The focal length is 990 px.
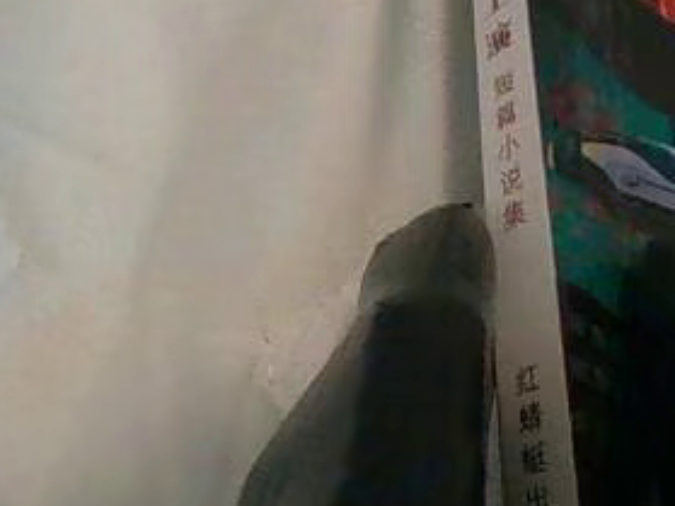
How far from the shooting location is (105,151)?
5.21 inches

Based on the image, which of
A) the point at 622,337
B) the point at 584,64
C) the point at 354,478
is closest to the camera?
the point at 354,478

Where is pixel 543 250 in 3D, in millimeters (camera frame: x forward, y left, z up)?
(99, -21, 0)

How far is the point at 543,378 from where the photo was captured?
9.1 centimetres

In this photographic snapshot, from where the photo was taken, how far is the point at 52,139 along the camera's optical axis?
0.13 m

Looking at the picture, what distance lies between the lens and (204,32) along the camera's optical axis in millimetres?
139

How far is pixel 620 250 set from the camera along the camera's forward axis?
101mm

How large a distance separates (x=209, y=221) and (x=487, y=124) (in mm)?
37

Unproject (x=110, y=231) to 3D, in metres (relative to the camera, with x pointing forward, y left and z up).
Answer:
(0.128, 0.028, 0.003)

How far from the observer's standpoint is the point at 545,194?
0.10 meters

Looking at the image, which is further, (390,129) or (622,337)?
(390,129)

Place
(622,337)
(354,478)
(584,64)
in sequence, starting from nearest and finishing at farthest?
(354,478) → (622,337) → (584,64)

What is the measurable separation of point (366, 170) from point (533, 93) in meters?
0.03

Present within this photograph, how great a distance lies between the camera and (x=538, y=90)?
110 millimetres

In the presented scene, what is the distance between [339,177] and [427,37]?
25 millimetres

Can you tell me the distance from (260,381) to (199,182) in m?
0.03

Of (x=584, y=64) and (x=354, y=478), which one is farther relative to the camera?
(x=584, y=64)

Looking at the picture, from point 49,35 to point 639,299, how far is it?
0.09 metres

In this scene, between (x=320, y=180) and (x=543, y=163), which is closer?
(x=543, y=163)

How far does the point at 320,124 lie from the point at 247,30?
19mm

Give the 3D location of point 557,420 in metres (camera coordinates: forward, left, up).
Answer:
(0.087, -0.019, -0.015)

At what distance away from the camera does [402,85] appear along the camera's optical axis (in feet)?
0.43

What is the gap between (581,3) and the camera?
0.12 meters
